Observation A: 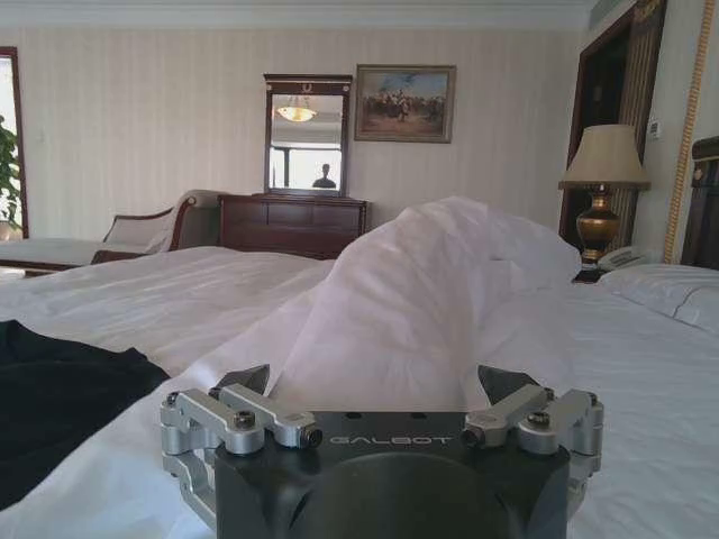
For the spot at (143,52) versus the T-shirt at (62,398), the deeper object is the spot at (143,52).
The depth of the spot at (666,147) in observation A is 2.1 metres.
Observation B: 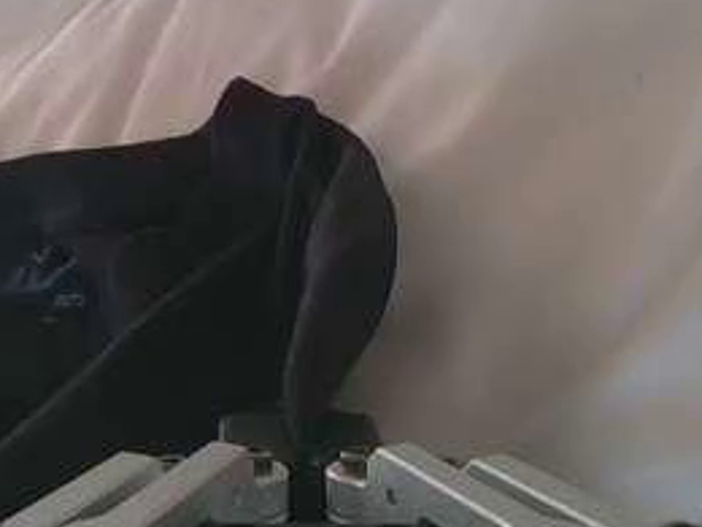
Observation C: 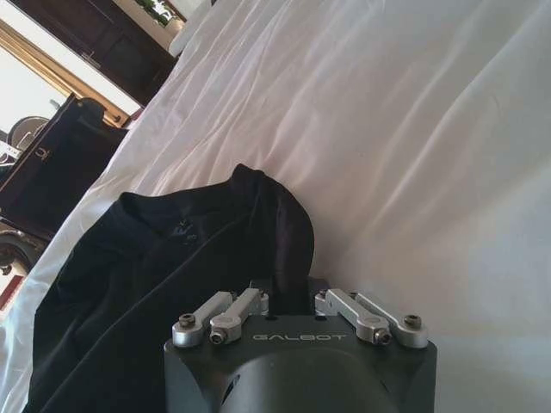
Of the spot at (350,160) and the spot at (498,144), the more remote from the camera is the spot at (350,160).
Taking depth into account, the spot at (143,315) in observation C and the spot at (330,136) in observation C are 0.2 metres apart.
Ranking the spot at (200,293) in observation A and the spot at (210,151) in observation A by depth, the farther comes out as the spot at (210,151) in observation A.
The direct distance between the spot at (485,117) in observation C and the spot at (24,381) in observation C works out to 0.6 metres.
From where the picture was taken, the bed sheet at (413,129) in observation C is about 0.2 metres away.
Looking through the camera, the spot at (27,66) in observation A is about 3.9 metres away.
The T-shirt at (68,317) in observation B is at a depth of 0.3 metres.
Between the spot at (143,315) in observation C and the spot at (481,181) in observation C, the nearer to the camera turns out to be the spot at (481,181) in observation C.
